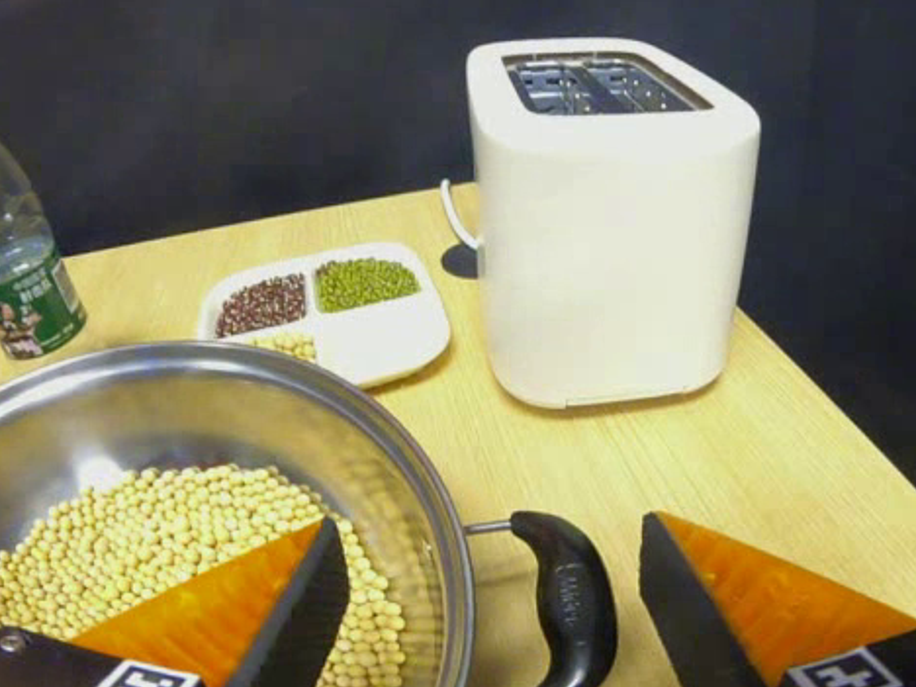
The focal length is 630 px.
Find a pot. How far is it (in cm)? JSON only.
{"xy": [196, 402], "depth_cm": 24.4}
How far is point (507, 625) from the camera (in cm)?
18.9
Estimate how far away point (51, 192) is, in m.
0.518
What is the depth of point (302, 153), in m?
0.587
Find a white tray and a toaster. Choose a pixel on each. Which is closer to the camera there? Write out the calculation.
White tray: at (378, 337), depth ≈ 33.8 cm
Toaster: at (613, 137), depth ≈ 21.7 cm
Compare the depths: 21.7 < 33.8
Answer: toaster
